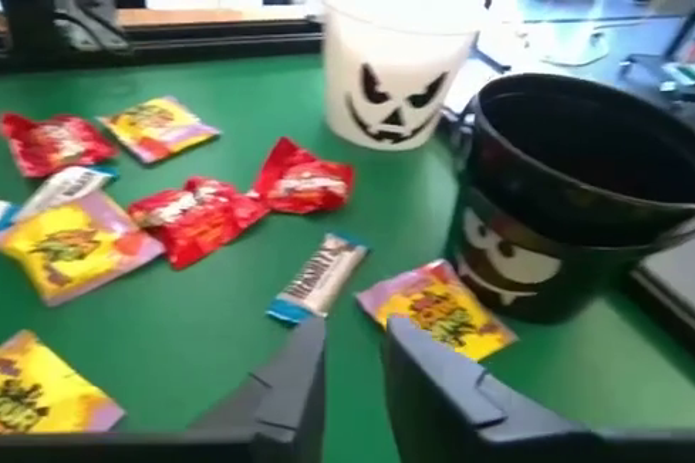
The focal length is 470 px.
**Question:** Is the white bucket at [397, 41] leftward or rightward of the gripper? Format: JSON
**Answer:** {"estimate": "right"}

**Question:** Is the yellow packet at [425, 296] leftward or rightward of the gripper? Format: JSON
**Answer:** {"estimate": "right"}

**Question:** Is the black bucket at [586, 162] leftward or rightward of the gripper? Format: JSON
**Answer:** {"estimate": "right"}

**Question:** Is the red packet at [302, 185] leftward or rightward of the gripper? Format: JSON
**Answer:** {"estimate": "left"}

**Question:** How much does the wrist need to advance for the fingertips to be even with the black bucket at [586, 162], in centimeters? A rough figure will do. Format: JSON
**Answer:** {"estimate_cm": 24}

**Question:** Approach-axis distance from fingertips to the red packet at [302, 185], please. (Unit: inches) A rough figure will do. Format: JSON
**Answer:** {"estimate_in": 11}

